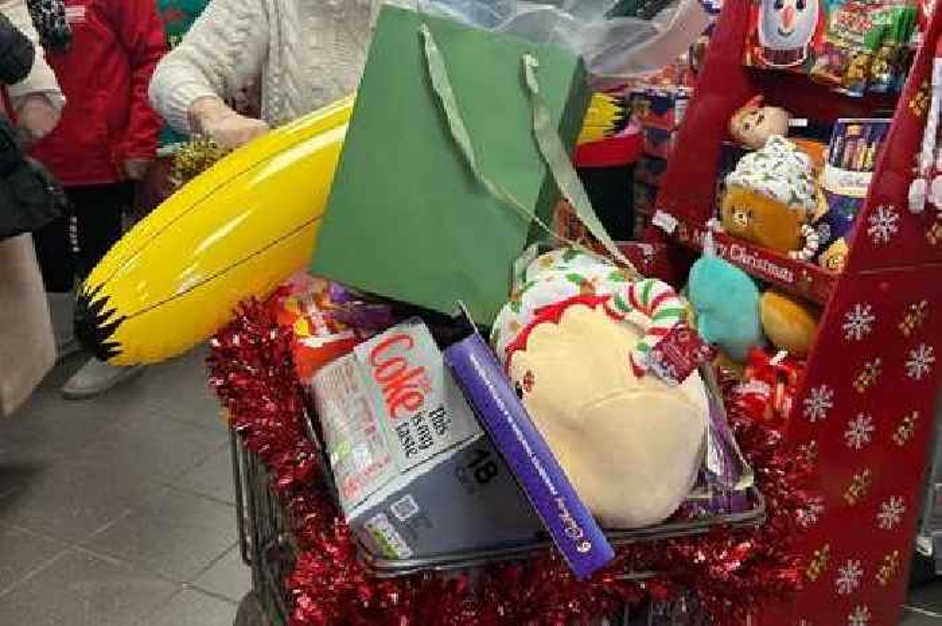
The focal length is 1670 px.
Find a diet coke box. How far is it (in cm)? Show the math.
Position in the image: (413, 454)
Endpoints: (351, 354), (475, 551)
Apparent size = sqrt((475 - 351)^2 + (551 - 354)^2) = 233 px
Real size: about 27.2 cm
Depth = focal length * real size / apparent size = 1670 * 27.2 / 233 = 195.0 cm
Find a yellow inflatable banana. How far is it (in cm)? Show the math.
Position in the image: (213, 245)
Endpoints: (92, 350), (350, 113)
Apparent size = sqrt((350 - 92)^2 + (350 - 113)^2) = 350 px
Real size: about 48.8 cm
Depth = focal length * real size / apparent size = 1670 * 48.8 / 350 = 232.8 cm
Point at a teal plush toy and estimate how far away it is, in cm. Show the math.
Position in the image: (726, 306)
Endpoints: (705, 247), (746, 357)
Apparent size = sqrt((746 - 705)^2 + (357 - 247)^2) = 117 px
Real size: about 23.8 cm
Depth = focal length * real size / apparent size = 1670 * 23.8 / 117 = 339.7 cm
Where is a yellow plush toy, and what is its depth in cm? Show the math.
Position in the image: (606, 385)
Endpoints: (547, 253), (662, 520)
Apparent size = sqrt((662 - 547)^2 + (520 - 253)^2) = 291 px
Real size: about 32.7 cm
Depth = focal length * real size / apparent size = 1670 * 32.7 / 291 = 187.7 cm
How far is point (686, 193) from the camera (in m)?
3.773
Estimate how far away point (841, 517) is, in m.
3.594
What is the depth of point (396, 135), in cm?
209.7
